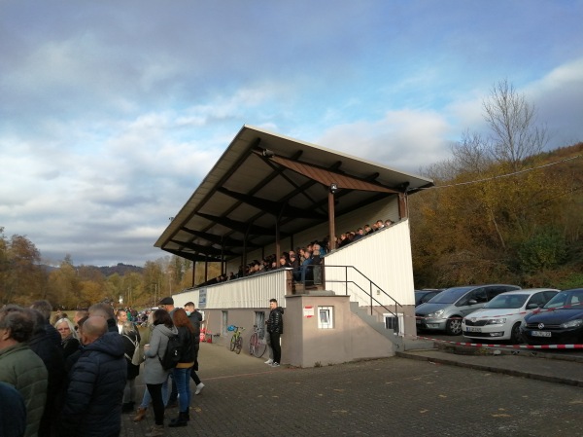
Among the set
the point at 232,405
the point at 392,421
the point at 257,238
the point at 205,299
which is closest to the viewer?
the point at 392,421

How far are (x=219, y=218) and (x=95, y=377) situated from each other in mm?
19966

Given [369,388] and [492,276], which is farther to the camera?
[492,276]

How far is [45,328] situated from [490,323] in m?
12.8

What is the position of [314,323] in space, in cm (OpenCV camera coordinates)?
(60, 276, 1270)

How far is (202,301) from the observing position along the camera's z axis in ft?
80.9

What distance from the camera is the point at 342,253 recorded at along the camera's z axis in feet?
46.7

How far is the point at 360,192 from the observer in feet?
57.8

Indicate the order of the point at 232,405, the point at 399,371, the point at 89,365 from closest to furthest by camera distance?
the point at 89,365 < the point at 232,405 < the point at 399,371

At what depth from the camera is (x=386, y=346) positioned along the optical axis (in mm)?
13531

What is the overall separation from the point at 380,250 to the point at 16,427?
13.6 metres

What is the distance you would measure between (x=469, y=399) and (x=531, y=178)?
24.2 metres

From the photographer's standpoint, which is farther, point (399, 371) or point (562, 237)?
point (562, 237)

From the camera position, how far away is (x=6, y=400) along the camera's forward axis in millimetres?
2115

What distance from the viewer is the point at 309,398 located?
865 cm

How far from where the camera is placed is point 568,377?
29.2 ft

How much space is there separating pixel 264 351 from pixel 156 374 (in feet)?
28.2

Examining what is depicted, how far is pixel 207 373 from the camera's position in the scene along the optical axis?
12.5 metres

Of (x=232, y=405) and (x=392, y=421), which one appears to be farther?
(x=232, y=405)

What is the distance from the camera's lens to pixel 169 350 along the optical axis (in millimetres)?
6680

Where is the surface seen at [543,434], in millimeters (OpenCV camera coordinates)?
(3118, 2668, 5961)

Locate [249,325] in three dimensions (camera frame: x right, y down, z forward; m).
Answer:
(-1.46, 3.70, 16.70)

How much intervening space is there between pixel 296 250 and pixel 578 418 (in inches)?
636
